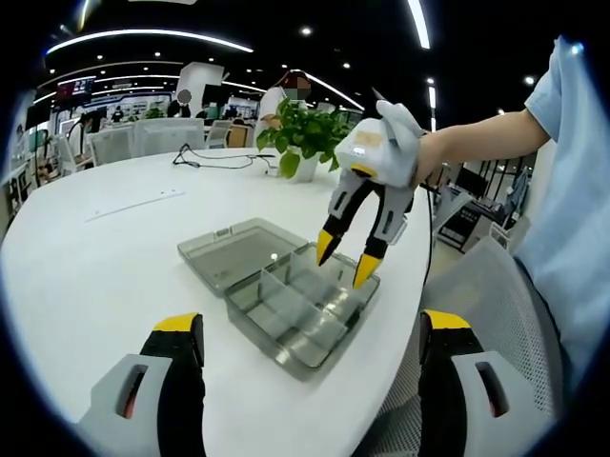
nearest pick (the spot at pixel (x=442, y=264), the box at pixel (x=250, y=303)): The box at pixel (x=250, y=303)
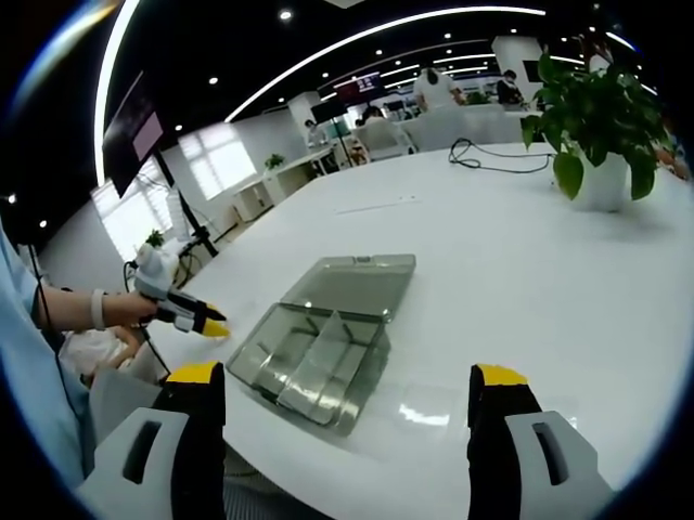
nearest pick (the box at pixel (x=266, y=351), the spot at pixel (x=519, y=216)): The box at pixel (x=266, y=351)
